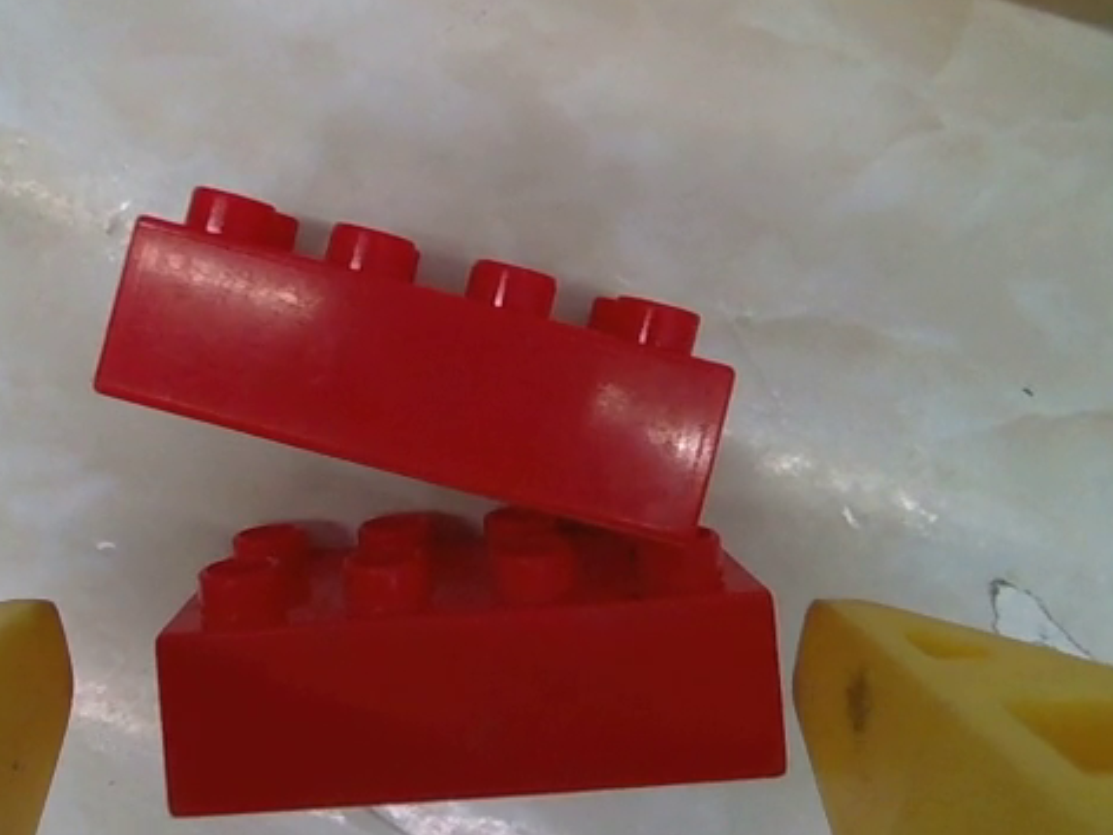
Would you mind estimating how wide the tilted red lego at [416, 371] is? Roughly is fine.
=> 2 cm.
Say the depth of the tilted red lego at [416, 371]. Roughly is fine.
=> 10 cm.
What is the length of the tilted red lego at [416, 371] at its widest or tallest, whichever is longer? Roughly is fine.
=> 6 cm.
